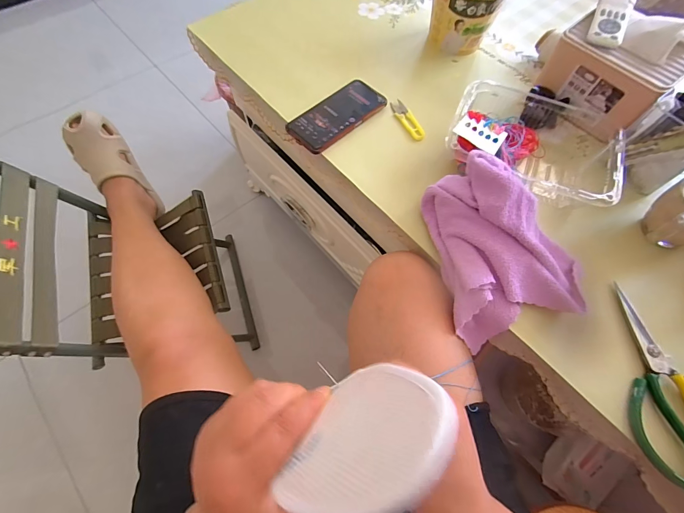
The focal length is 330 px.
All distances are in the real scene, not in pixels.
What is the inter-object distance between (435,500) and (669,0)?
1389mm

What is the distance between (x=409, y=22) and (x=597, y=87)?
37.1cm

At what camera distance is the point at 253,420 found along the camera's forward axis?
200 mm

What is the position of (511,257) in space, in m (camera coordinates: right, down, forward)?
(0.199, 0.002, 0.389)

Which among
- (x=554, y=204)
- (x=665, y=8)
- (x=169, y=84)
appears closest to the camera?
(x=554, y=204)

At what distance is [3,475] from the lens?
1102 mm

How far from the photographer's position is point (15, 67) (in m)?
1.45

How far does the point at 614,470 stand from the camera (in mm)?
598

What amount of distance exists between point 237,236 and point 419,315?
1.02m

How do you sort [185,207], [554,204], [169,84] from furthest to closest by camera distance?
[169,84]
[185,207]
[554,204]

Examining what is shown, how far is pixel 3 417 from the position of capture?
107.1cm

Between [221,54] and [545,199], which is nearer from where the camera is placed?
[545,199]

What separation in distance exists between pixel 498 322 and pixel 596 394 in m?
0.12

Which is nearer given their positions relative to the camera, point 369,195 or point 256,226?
point 369,195

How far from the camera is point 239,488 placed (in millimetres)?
181

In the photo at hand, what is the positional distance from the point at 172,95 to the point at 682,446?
1673 mm

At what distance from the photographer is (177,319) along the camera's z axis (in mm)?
520

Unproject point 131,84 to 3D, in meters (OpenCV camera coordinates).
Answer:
(-0.870, -0.712, 1.371)

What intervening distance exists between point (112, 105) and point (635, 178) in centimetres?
165.8

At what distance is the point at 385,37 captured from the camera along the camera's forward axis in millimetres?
650

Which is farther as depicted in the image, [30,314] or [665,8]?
[665,8]

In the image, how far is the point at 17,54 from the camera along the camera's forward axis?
4.818ft

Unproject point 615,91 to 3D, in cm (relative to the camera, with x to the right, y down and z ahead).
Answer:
(39.7, -24.0, 48.1)
